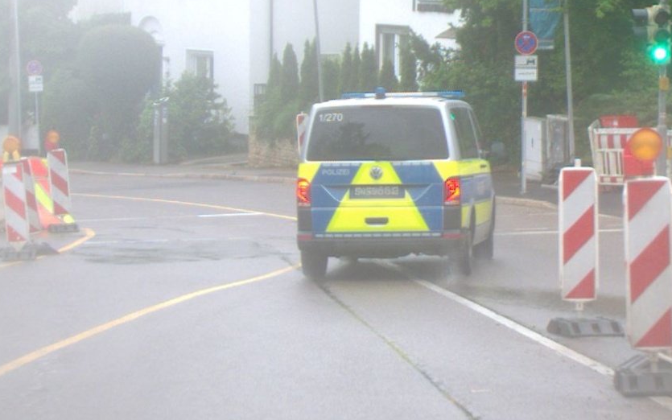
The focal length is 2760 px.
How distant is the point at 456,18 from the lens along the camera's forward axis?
2611 inches

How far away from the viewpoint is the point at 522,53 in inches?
2299

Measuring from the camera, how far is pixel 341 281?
94.7ft

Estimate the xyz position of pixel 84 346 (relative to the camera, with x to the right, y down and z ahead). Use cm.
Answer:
(-188, 101, 2053)

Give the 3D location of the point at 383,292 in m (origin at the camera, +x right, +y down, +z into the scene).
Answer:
(0.46, 0.79, 26.65)

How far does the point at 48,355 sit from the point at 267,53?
5687 centimetres

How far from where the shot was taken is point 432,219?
2851cm

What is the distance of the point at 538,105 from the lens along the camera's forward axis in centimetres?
5798

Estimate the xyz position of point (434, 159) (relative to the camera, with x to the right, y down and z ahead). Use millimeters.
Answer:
(1028, -524, 28758)

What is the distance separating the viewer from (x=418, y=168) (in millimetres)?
28634

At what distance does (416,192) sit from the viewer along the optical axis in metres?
28.8

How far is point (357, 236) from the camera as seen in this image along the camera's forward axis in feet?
94.9

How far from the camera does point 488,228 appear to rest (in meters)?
29.0
